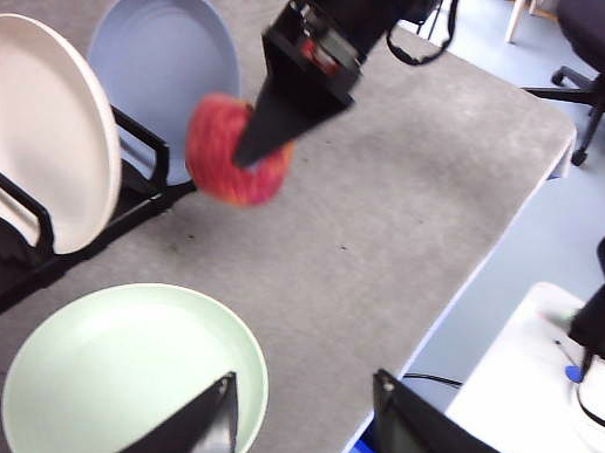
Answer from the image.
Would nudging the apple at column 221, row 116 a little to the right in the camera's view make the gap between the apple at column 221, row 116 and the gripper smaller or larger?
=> Smaller.
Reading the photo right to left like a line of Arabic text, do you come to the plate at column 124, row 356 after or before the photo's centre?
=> After.
